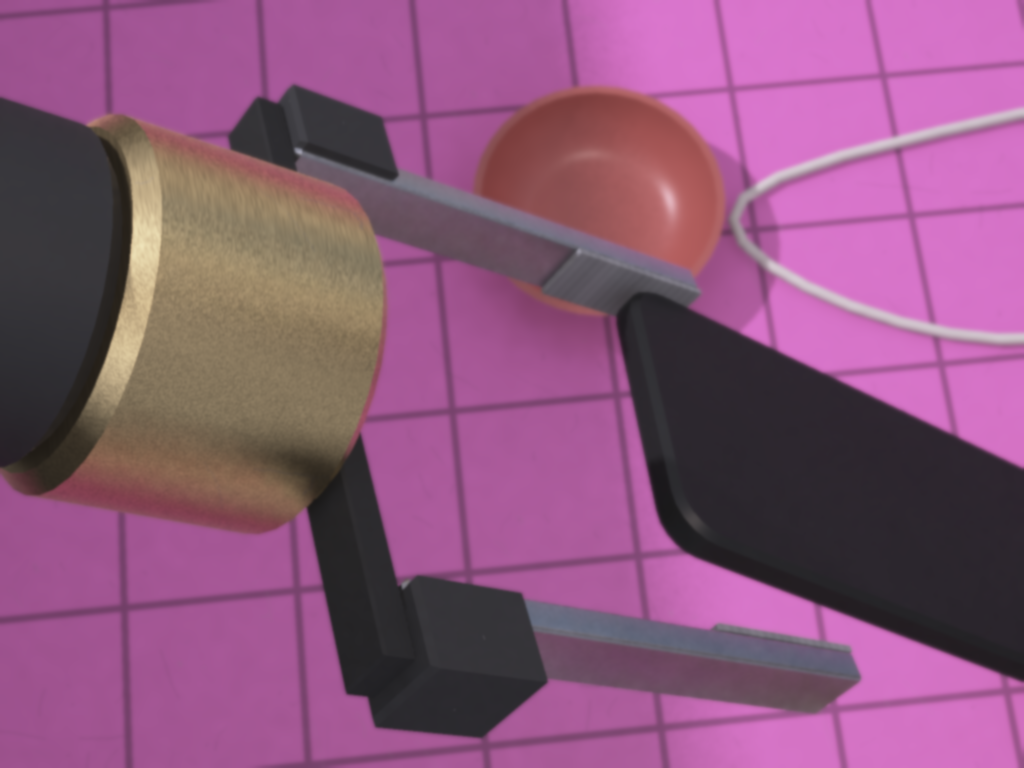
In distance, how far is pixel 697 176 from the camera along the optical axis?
604mm

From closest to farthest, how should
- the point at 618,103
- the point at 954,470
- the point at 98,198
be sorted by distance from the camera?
the point at 98,198, the point at 954,470, the point at 618,103

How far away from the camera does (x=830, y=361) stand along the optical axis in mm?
599

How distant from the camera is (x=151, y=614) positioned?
566 mm

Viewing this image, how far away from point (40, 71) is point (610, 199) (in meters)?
0.223

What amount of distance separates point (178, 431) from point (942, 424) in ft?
1.333

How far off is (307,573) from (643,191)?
0.612 ft

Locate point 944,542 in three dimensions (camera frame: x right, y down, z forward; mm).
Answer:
(96, 35, 369)

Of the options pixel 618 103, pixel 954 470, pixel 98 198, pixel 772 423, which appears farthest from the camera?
pixel 618 103

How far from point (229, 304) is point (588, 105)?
0.390 metres

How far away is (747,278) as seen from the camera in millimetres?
609

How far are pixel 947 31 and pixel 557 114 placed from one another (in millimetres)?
160

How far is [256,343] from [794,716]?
36.3 centimetres

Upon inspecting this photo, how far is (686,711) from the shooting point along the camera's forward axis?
557 mm

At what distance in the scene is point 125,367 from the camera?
231mm

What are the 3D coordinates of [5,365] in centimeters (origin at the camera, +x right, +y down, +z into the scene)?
(-6.9, -0.2, 22.4)

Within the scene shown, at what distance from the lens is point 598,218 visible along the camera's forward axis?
611 millimetres

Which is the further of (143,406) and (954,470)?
(954,470)

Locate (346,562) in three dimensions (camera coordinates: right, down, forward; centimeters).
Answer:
(-2.5, 2.7, 25.3)

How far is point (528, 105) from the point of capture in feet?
1.984

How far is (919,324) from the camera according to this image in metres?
0.599

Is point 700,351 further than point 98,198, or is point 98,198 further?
point 700,351
